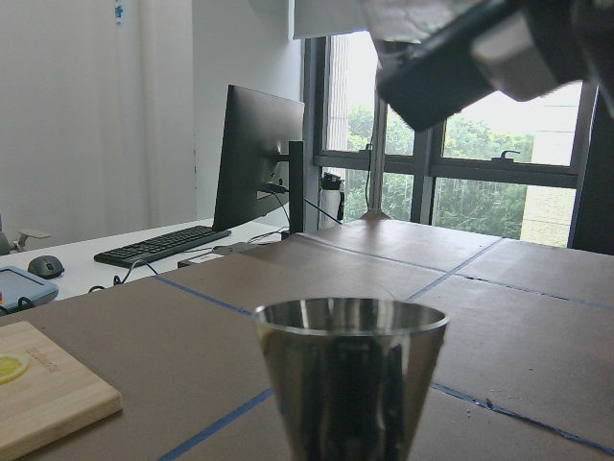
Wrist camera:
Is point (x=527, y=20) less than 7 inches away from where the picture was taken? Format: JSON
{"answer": true}
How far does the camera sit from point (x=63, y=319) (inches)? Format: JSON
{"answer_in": 24.1}
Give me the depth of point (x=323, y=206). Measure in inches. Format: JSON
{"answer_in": 54.0}
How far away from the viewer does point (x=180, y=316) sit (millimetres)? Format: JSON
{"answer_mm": 639}
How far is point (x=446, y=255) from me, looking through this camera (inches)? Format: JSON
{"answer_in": 39.6}
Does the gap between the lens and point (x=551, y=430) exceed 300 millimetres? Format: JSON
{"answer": true}
